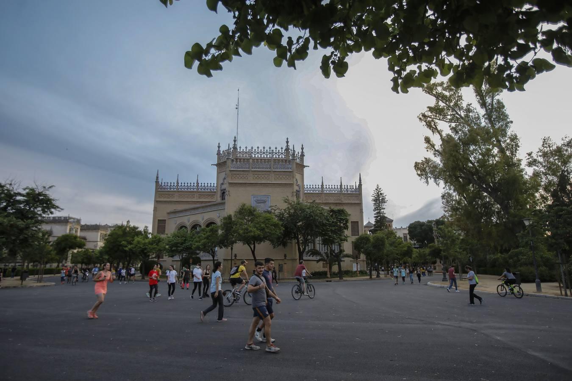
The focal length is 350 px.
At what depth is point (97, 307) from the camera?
33.3 feet

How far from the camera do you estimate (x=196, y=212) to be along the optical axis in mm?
41156

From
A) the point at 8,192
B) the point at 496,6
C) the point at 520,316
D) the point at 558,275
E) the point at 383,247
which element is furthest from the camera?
the point at 383,247

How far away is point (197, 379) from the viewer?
15.7 ft

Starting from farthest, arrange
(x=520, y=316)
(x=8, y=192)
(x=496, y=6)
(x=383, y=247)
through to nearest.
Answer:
(x=383, y=247) → (x=8, y=192) → (x=520, y=316) → (x=496, y=6)

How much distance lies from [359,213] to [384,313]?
1432 inches

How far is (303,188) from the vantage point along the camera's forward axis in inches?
1742

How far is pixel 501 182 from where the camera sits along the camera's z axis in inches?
1000

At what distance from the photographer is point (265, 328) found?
247 inches

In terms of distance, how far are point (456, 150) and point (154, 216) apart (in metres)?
36.2

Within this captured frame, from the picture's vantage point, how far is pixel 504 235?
27172 mm

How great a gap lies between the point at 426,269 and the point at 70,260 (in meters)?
75.6

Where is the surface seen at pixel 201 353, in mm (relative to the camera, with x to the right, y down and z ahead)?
(-1480, 2867, 6137)

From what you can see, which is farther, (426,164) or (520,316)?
(426,164)

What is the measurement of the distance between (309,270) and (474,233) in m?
18.2

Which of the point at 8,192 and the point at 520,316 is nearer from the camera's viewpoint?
the point at 520,316

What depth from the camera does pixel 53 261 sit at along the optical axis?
203 ft

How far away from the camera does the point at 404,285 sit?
27.5 m

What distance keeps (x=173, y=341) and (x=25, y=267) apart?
70.1 metres

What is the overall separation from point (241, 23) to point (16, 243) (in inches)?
1036

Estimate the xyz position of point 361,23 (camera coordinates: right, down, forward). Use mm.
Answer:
(959, -2125, 4445)

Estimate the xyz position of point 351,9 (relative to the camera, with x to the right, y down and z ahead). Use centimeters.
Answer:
(75, -206, 395)
